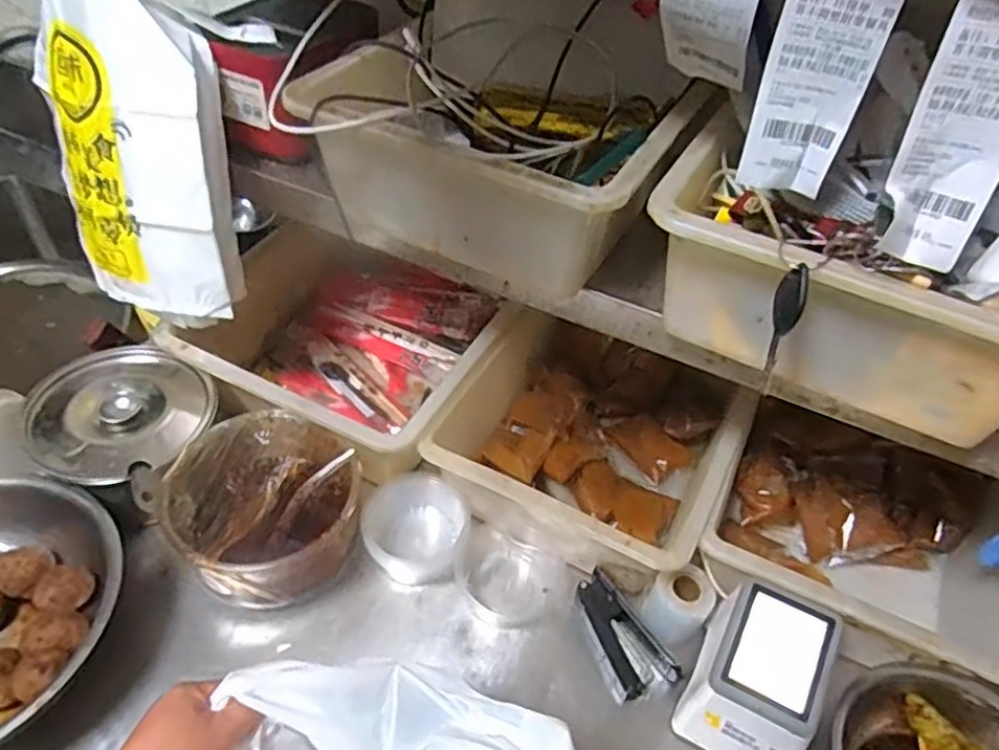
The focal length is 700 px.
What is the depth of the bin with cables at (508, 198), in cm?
60.3
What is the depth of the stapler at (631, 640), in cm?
65.3
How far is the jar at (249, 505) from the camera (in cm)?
68.5
